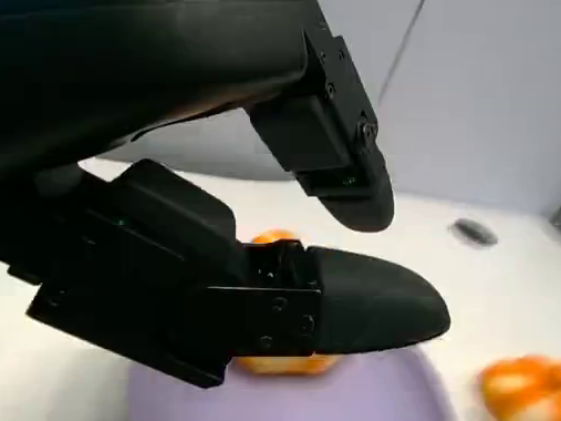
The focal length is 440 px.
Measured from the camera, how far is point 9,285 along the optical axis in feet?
1.014

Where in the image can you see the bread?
[276,366]

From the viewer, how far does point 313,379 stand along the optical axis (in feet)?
1.005

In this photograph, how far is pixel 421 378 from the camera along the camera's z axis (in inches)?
12.73

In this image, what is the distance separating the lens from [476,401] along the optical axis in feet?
1.081

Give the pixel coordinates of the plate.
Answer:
(396, 416)

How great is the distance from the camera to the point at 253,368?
29.7cm

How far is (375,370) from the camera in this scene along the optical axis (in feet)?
1.062

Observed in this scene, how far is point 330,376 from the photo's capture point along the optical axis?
0.311 metres

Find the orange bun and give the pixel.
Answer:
(546,411)

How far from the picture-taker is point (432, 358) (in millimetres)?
357

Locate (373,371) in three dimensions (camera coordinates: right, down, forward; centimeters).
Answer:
(6.9, 11.9, 32.2)

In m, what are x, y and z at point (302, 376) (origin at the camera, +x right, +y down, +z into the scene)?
(0.016, 0.115, 0.306)
